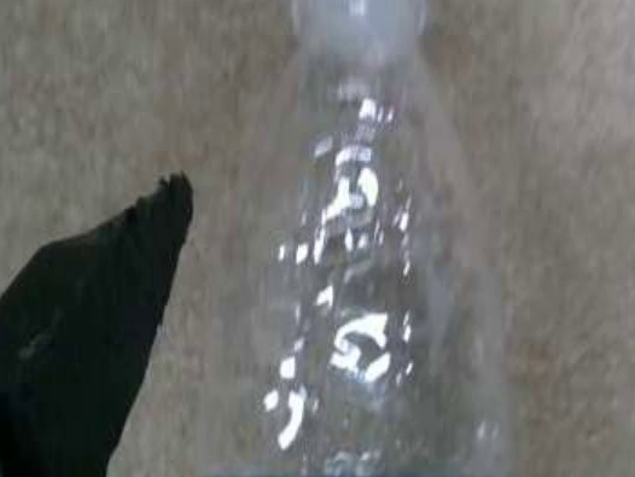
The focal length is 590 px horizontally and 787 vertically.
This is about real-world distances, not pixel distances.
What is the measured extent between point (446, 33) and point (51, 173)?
0.102 m

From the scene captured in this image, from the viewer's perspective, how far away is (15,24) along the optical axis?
159mm

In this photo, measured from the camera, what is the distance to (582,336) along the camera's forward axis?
0.134 m

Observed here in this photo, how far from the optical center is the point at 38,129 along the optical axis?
15.3 cm

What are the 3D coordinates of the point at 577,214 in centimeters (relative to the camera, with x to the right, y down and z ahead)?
(6.4, -0.4, 13.8)

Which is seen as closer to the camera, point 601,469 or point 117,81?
point 601,469

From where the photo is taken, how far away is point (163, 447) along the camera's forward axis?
0.139 m

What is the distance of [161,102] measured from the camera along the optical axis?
0.497 ft

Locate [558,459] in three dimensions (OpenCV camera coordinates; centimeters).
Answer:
(5.5, 3.8, 13.0)

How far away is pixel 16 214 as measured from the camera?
0.491 ft

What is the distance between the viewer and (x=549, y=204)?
13.9 cm

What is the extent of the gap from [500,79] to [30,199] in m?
0.118

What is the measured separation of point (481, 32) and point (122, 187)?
9.5 cm

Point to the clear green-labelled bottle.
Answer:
(373, 285)

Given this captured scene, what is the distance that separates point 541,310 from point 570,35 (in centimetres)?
5.5

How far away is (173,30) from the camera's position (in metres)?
0.154
